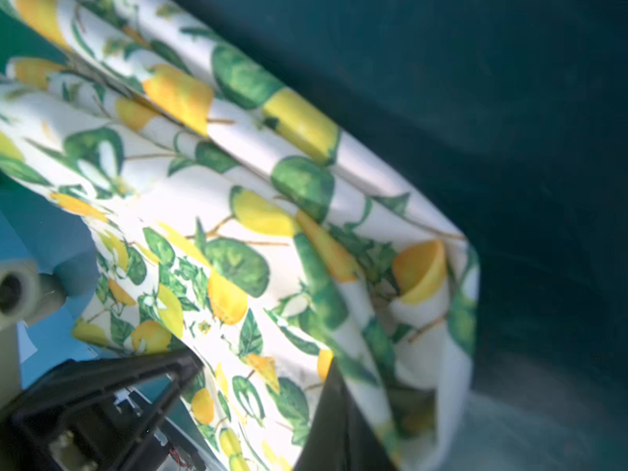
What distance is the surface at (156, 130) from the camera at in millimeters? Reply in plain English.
The camera is separated from the surface at (156, 130) by 76 mm.

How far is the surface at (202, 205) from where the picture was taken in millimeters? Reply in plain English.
The surface at (202, 205) sits 72 mm from the camera.

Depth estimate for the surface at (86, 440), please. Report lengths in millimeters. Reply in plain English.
The camera is separated from the surface at (86, 440) by 158 mm.

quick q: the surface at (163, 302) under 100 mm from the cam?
no

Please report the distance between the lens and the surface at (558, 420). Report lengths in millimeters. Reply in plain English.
Measured from the camera, the surface at (558, 420) is 66 mm away.

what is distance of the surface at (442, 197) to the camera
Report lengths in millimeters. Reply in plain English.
The surface at (442, 197) is at a depth of 58 mm.

